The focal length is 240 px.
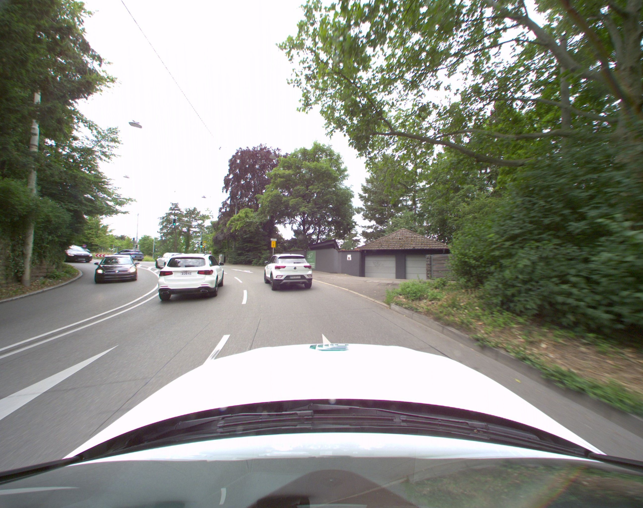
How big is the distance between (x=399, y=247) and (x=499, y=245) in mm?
14984

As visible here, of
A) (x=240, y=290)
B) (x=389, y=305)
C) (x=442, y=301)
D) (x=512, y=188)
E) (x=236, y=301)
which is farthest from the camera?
(x=240, y=290)

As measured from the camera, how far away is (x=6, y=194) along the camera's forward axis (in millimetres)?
9116

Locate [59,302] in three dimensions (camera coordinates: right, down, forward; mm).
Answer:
(-9311, 1718, 8408)

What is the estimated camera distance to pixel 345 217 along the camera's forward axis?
24969 mm

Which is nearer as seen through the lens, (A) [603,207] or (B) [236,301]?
(A) [603,207]

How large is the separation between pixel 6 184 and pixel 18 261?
129 inches

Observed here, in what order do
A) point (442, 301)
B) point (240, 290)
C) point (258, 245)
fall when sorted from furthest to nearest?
point (258, 245) > point (240, 290) > point (442, 301)

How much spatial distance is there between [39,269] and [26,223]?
2.89 meters

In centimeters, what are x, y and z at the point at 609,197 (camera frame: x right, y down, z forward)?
(390, -75, 331)

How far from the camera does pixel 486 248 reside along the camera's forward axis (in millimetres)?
4907

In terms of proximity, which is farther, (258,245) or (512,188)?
(258,245)

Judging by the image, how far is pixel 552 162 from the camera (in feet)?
12.0

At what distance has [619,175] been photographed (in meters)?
3.27

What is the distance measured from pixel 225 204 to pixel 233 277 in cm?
2307

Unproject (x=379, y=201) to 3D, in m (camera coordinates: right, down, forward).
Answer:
(7.48, -7.01, 33.73)

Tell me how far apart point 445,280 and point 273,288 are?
6590 millimetres

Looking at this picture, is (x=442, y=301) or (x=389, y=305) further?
(x=389, y=305)

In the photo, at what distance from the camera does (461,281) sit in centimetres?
672

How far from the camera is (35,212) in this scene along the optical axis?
10702 mm

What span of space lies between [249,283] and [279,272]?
3935 mm

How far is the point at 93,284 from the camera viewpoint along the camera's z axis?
12.6 metres

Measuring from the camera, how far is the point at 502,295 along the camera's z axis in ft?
15.0
